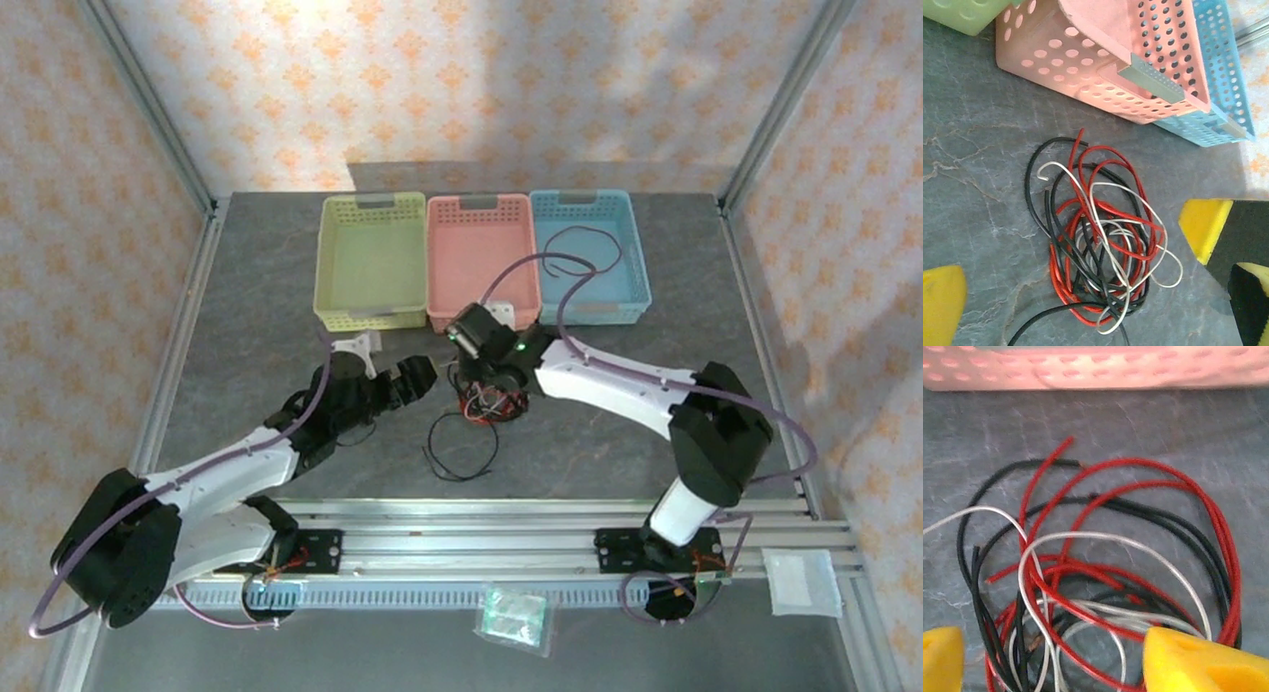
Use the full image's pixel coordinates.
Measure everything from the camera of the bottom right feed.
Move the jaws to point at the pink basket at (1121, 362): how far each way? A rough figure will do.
3 cm right, then 6 cm up
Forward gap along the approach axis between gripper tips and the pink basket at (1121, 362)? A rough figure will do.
around 10 cm
